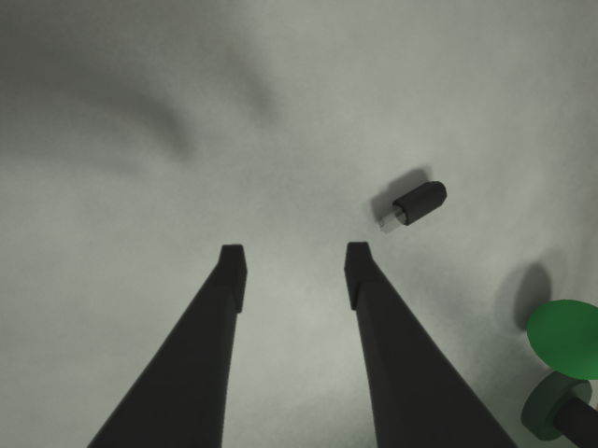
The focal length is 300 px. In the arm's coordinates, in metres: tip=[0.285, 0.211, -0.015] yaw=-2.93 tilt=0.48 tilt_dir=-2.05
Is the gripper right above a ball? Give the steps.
Ball: pixel (566, 337)
Spot straight below the gripper: (264, 218)
Error right in the image ≈ 0.239 m
Error up in the image ≈ -0.120 m
Image right, in the arm's axes = (cos(yaw), sin(yaw)) = (cos(-2.93), sin(-2.93)) = (-0.978, -0.210)
Image up, in the arm's axes = (-sin(yaw), cos(yaw)) = (0.210, -0.978)
Move = error right · image right + error up · image up = 0.239 · (-0.978, -0.210) + (-0.120) · (0.210, -0.978) = (-0.259, 0.067) m
Goal = tip + move = (0.285, 0.211) + (-0.259, 0.067) = (0.026, 0.278) m
Distance to move = √((-0.259)² + 0.067²) = 0.268 m
Lined up (within 0.02 m)? 0.268 ≥ 0.02, so no
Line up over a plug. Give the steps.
Plug: pixel (412, 206)
Spot straight below the gripper: (264, 218)
Error right in the image ≈ 0.090 m
Error up in the image ≈ 0.001 m
Image right, in the arm's axes = (cos(yaw), sin(yaw)) = (cos(-2.93), sin(-2.93)) = (-0.978, -0.210)
Image up, in the arm's axes = (-sin(yaw), cos(yaw)) = (0.210, -0.978)
Move = error right · image right + error up · image up = 0.090 · (-0.978, -0.210) + 0.001 · (0.210, -0.978) = (-0.088, -0.020) m
Goal = tip + move = (0.285, 0.211) + (-0.088, -0.020) = (0.197, 0.191) m
Distance to move = √((-0.088)² + (-0.020)²) = 0.090 m
Lined up before moving (within 0.02 m)? 0.090 ≥ 0.02, so no
